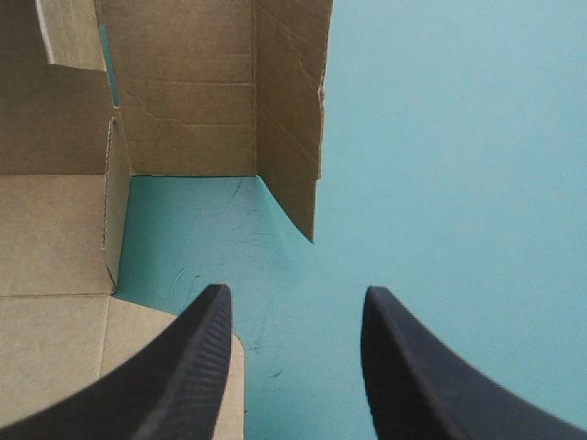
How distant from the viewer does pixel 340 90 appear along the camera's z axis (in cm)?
43.6

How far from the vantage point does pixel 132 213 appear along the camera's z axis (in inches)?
14.18

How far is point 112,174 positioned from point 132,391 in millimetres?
263

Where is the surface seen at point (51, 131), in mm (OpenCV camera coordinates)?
(-175, -49, 333)

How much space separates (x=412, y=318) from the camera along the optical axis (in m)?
0.10

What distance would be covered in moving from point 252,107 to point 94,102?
0.11m

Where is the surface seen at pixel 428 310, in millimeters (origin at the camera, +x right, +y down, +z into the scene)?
(105, 86, 351)

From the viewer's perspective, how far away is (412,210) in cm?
38.8

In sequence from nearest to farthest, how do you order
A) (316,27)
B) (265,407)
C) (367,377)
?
(367,377) < (316,27) < (265,407)

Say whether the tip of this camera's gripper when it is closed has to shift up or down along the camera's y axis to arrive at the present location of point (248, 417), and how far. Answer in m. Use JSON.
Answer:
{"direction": "down", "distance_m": 0.114}

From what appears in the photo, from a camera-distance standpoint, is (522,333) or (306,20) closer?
(306,20)

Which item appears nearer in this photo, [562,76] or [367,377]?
[367,377]

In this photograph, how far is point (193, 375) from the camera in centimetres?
8.2

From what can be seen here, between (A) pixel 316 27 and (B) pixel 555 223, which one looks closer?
(A) pixel 316 27

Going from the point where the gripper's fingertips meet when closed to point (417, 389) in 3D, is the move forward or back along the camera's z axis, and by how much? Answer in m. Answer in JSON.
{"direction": "back", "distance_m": 0.046}

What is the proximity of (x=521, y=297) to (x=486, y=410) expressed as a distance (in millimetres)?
335

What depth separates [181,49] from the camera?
0.30 metres

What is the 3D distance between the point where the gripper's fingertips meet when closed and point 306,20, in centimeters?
17.5

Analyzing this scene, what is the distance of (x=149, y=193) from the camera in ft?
1.21

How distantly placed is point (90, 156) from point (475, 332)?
1.068ft

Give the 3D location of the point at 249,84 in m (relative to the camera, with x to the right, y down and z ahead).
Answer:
(-0.031, -0.082, 0.325)

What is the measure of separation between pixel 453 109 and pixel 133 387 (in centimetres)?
42.4

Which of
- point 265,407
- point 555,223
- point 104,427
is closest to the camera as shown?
point 104,427

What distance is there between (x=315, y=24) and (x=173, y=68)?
0.12 m

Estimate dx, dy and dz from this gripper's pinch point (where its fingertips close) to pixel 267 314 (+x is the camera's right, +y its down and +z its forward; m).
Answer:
(-0.020, 0.054, 0.214)

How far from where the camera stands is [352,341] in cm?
33.5

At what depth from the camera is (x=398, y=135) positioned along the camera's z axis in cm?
42.1
